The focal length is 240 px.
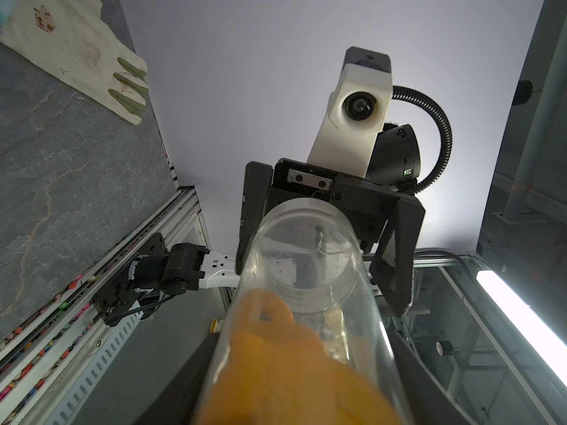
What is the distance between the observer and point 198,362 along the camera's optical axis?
0.077 m

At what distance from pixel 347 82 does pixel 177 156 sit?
671 mm

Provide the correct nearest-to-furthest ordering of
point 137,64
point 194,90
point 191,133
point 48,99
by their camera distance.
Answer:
point 48,99
point 137,64
point 194,90
point 191,133

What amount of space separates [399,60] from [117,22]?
0.613 metres

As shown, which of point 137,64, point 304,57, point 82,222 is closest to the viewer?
point 82,222

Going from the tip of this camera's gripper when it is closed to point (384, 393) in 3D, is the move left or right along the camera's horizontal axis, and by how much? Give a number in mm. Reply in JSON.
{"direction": "right", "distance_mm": 21}

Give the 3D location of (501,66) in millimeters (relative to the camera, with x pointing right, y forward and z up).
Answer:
(538, 553, 336)

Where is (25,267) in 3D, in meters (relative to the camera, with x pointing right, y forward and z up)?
(-0.326, 0.320, -0.065)

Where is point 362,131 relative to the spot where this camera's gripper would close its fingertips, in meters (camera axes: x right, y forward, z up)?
(0.046, 0.053, 0.097)

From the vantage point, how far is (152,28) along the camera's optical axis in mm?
556

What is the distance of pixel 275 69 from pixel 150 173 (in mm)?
380

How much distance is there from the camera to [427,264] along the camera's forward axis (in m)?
0.771

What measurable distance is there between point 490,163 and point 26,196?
3.263 feet

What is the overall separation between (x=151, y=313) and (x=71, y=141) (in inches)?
13.93

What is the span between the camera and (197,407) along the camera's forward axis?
6.2cm

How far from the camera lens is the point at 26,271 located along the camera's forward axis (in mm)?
322

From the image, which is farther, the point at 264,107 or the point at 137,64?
the point at 264,107

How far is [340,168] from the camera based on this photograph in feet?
0.557

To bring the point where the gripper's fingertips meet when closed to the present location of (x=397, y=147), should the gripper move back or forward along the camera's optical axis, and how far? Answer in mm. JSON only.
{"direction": "forward", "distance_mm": 117}

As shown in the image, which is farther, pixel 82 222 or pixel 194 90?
pixel 194 90

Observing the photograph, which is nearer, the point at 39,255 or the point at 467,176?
the point at 39,255

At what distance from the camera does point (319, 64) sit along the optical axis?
1.907 feet

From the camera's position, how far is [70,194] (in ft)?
1.250

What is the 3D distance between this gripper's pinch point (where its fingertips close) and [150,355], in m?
0.584

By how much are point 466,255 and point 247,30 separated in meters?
0.896

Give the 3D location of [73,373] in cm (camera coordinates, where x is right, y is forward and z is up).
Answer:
(-31.1, 37.5, -22.5)

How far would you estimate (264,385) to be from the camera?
5.8cm
